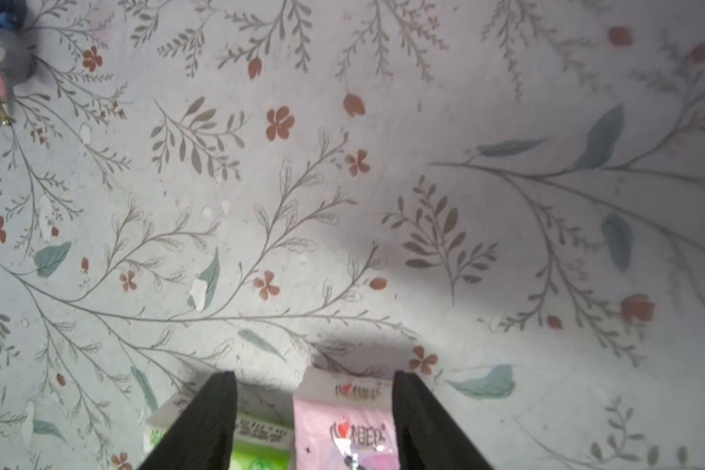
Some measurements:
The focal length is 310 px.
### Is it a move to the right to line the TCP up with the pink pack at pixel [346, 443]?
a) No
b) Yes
b

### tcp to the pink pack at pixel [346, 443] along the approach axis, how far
1.3 centimetres

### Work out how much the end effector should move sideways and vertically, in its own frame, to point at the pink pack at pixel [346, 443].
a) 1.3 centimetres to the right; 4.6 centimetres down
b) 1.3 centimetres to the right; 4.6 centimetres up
a

